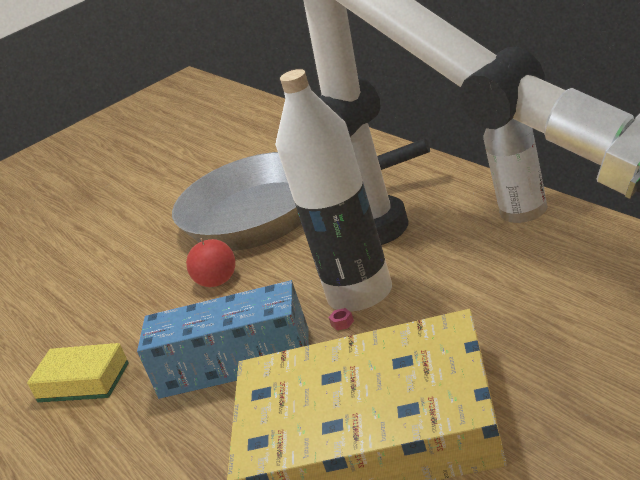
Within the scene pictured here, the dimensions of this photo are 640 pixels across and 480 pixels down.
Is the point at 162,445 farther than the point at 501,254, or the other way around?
the point at 501,254

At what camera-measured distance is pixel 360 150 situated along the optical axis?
1409mm

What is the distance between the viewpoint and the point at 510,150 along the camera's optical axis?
4.463 ft

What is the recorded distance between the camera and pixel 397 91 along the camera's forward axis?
358.0cm

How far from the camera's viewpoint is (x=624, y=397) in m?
1.08

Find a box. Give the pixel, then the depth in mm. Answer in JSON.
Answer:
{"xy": [368, 407], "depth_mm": 1092}

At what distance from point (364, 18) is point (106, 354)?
531mm

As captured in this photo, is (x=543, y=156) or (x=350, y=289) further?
(x=543, y=156)

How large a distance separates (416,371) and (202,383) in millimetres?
300

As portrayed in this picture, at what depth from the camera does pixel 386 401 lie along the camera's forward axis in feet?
3.58

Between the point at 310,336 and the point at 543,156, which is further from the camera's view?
the point at 543,156

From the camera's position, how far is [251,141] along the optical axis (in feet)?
6.17

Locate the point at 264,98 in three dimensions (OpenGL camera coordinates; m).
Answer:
(-0.106, 0.271, -2.036)

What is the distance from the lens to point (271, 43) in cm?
433.6

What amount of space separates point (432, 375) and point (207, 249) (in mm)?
463

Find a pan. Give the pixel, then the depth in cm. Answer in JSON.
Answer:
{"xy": [253, 200], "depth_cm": 167.6}

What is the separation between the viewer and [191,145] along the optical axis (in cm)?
194.0

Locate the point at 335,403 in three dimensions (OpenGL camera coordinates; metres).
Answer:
(0.016, -0.171, -1.112)

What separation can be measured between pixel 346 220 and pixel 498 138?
0.24 m
